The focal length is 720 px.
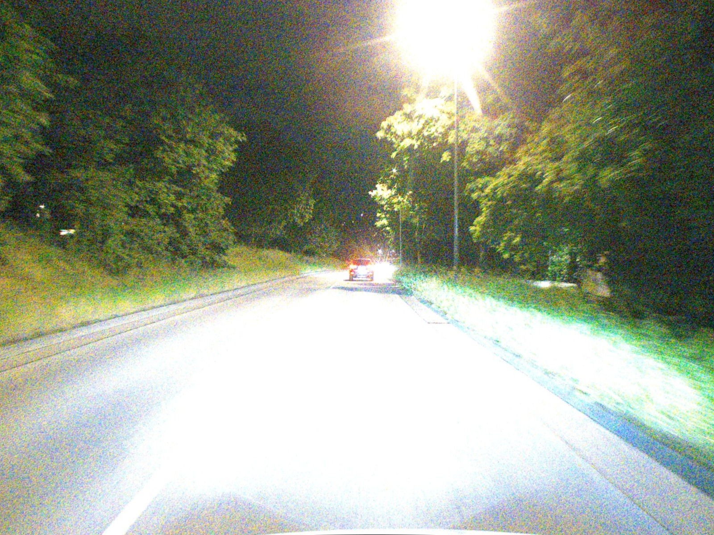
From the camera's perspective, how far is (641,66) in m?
8.85

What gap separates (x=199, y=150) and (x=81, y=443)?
19381 millimetres

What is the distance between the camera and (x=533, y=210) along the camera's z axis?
1349cm

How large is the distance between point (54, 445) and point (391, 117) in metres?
23.1

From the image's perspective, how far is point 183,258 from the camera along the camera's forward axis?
28280 millimetres

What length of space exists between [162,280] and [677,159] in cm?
1587

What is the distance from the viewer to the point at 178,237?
2821cm

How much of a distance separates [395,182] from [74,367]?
4237 centimetres

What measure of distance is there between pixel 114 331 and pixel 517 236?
855 cm

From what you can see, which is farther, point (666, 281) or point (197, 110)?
point (197, 110)

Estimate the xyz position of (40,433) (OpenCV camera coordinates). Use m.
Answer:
(-2.67, 1.33, 6.15)

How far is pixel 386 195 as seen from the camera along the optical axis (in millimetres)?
54305

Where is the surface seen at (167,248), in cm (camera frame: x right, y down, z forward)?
(-740, -72, 2832)

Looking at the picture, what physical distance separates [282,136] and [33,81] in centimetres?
4365

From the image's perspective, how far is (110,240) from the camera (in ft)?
70.8

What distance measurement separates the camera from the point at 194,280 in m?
23.9

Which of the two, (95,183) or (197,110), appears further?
(197,110)

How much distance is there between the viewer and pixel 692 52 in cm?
725

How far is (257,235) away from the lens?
2253 inches

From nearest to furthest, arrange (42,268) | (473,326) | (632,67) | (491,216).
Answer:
(632,67) < (491,216) < (473,326) < (42,268)

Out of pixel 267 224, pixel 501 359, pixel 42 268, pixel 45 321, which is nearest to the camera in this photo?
pixel 501 359

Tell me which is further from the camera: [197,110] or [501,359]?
[197,110]

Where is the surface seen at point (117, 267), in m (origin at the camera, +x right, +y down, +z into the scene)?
(-7.40, 0.01, 22.37)
